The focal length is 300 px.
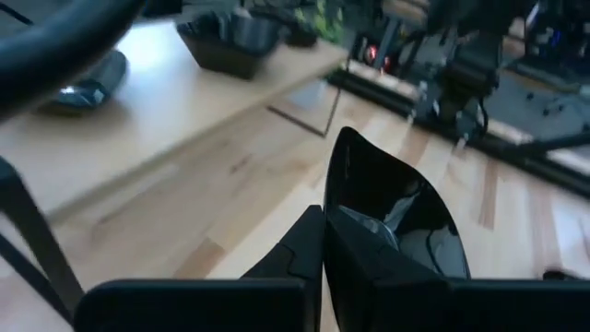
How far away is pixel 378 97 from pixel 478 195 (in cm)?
28.6

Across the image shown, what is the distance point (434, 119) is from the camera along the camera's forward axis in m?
0.604

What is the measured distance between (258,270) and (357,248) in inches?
0.98

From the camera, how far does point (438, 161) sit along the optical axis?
0.529 metres

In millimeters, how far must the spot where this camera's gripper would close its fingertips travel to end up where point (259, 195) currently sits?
281

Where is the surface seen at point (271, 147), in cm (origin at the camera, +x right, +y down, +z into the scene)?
(-4.0, -3.4, 46.5)

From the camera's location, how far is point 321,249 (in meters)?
0.073

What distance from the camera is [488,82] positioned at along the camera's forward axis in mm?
509

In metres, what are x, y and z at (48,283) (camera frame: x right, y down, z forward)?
(-0.216, 0.099, 0.256)

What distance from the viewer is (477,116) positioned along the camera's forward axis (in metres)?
0.582

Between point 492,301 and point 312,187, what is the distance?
37.9cm

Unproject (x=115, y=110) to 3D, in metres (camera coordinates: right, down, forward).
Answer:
(-0.134, -0.043, 0.219)

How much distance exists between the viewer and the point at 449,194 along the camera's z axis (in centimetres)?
46.5

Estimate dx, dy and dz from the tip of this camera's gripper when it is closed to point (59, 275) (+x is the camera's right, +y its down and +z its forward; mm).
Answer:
(-144, 41, 57)

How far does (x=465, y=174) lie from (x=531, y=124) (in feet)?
9.401

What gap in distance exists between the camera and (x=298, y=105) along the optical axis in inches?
22.72

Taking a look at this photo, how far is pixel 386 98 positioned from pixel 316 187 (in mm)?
343

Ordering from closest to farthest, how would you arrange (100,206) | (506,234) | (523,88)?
(100,206) → (506,234) → (523,88)

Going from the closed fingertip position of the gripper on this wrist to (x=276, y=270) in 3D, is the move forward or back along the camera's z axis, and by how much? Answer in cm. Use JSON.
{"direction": "back", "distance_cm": 4.8}

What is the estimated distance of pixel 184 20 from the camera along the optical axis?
0.275 meters

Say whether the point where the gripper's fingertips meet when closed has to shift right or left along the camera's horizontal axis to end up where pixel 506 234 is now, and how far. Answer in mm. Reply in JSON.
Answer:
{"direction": "right", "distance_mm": 289}

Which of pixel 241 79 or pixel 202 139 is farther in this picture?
pixel 241 79

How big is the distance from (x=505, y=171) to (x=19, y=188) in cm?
66.0

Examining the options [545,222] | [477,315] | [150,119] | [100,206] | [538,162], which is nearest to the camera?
[477,315]

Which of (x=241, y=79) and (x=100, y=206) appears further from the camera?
(x=100, y=206)

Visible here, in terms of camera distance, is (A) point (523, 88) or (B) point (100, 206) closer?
(B) point (100, 206)

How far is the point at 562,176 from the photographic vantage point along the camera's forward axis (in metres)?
0.539
